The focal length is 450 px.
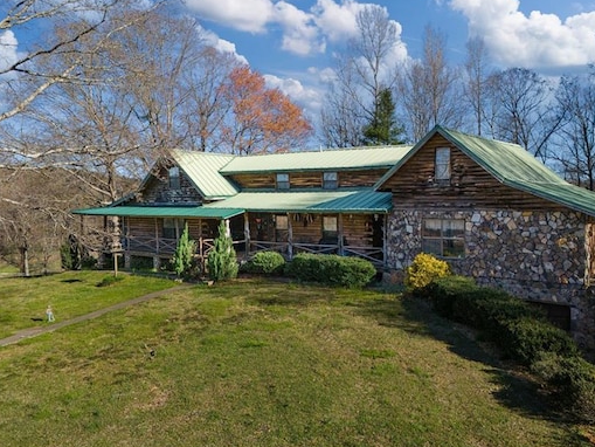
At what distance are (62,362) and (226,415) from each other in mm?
5554

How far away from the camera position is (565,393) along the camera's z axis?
27.7ft

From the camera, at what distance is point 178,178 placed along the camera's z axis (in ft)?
90.5

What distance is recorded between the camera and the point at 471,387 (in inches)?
360

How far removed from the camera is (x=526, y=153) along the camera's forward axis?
2296 cm

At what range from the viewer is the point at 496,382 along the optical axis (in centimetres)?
943

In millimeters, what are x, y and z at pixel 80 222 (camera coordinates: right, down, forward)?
(-5556, -16, 11838)

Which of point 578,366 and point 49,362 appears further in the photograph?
point 49,362

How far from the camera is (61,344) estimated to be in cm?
1284

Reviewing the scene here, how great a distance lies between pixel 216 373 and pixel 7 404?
406cm

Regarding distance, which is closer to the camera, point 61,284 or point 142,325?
point 142,325

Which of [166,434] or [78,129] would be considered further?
[78,129]

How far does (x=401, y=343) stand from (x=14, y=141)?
10482 millimetres

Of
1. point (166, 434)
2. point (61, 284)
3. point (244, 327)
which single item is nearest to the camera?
point (166, 434)

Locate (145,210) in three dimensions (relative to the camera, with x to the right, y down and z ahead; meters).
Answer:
(-8.89, -0.79, 26.94)

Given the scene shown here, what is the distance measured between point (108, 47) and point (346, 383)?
9566mm

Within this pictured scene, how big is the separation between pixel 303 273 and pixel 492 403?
1245 cm

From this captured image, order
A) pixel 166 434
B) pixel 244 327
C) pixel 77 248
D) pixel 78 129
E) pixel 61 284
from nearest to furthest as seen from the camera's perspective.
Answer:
pixel 166 434 → pixel 78 129 → pixel 244 327 → pixel 61 284 → pixel 77 248

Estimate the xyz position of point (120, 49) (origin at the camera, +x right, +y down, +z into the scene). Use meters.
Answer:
(-4.41, -4.36, 11.53)

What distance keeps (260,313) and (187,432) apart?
7.48 meters

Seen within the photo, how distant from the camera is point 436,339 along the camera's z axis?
39.7 ft

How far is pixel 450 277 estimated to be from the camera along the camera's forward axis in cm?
1573

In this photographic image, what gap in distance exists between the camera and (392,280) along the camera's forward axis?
63.7ft
